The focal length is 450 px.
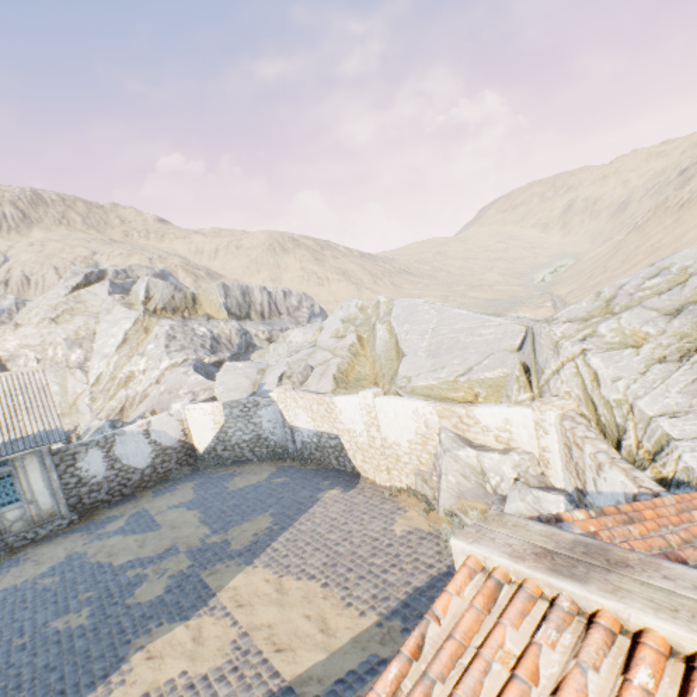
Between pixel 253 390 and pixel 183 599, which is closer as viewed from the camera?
pixel 183 599

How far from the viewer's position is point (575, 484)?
8521mm

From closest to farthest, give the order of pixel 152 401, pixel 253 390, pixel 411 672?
pixel 411 672
pixel 253 390
pixel 152 401

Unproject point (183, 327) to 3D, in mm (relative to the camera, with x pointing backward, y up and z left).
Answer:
(-34460, 1493, 12772)

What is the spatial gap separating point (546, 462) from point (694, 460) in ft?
10.7

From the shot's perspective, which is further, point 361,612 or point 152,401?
point 152,401

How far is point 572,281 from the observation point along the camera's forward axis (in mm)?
75111

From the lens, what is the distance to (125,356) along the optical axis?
125 ft

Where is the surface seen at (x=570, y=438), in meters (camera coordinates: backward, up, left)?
(-8.39, -1.71, -4.14)

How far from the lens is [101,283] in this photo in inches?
1892

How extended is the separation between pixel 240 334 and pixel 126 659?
99.1 feet

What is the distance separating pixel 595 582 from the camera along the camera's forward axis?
2115 mm

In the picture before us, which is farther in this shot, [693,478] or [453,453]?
[453,453]

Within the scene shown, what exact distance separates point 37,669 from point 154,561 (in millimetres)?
3914

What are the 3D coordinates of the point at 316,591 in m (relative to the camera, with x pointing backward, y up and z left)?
(-9.87, -5.54, 0.74)

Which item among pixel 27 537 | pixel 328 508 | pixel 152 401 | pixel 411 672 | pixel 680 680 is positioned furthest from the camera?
pixel 152 401

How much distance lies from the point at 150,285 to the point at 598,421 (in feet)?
130

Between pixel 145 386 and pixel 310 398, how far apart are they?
16.8m

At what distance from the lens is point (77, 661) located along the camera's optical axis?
9.09 meters

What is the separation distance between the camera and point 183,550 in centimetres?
1320

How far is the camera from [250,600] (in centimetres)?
999

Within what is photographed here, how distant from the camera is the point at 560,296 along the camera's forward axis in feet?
231

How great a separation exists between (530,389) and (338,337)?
1586cm
